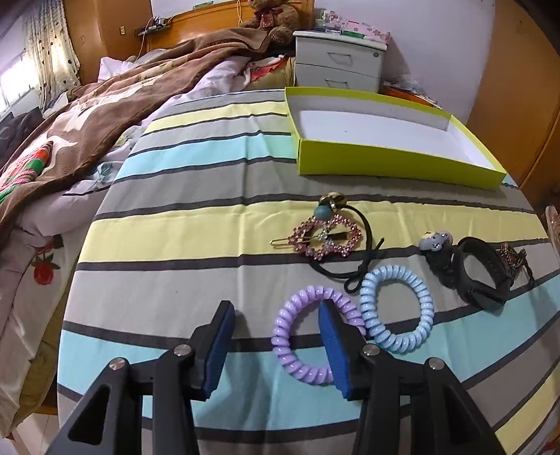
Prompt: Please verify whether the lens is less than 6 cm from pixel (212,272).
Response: no

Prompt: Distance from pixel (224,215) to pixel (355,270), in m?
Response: 0.099

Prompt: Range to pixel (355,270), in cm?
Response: 13.7

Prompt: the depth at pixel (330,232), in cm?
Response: 14.6

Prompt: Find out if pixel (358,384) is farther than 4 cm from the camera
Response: yes

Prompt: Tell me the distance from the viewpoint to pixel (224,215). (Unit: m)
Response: 0.163

